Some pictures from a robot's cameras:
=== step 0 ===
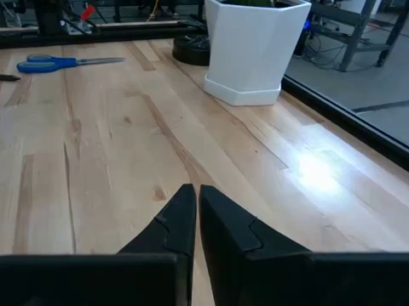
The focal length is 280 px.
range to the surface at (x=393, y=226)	10.2 inches
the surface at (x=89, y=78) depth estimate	18.2 inches
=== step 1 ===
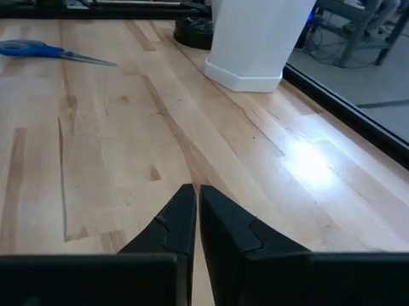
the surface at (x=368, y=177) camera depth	11.9 inches
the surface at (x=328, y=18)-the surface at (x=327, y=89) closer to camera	the surface at (x=327, y=89)
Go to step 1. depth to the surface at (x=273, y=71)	16.2 inches
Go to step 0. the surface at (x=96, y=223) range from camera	8.9 inches
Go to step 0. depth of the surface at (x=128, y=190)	10.2 inches
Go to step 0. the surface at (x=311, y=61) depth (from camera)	114.2 inches
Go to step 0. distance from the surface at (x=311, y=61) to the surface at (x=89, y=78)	112.6 inches
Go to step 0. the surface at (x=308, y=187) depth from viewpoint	11.5 inches
